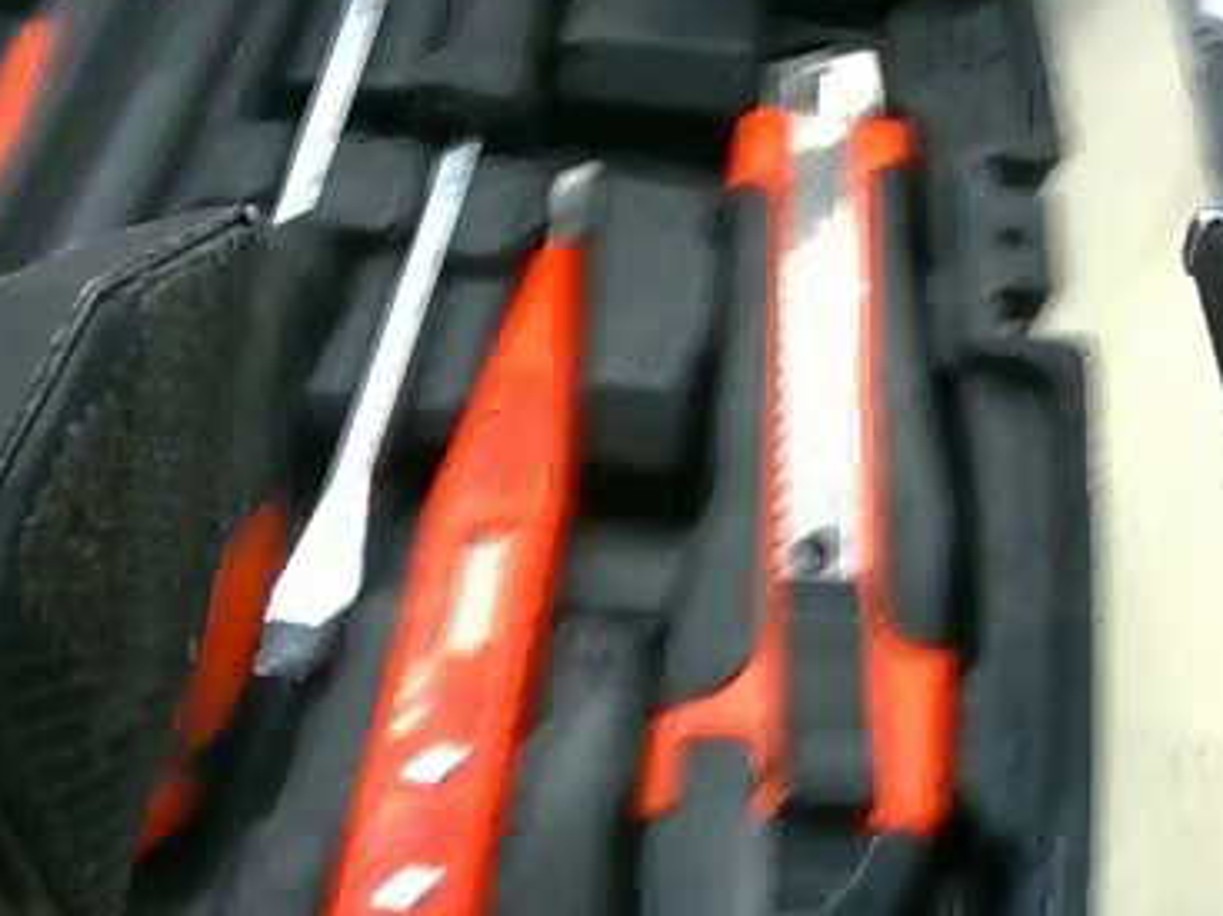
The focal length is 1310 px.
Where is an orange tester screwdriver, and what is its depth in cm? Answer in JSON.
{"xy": [434, 791], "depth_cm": 14.4}
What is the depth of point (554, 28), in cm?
21.5
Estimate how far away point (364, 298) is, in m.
0.19
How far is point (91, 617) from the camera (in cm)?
6.8
